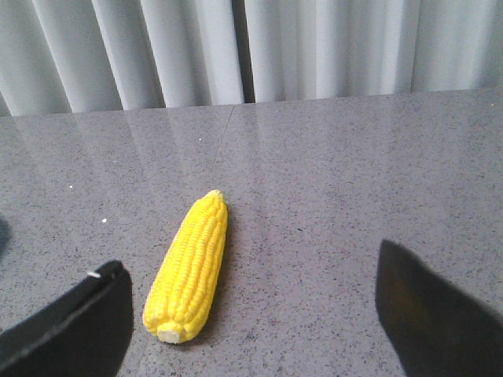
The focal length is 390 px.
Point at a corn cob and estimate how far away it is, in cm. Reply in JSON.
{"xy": [182, 290], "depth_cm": 30.2}
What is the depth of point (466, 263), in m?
0.352
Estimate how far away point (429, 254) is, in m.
0.365
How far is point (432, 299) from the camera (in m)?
0.086
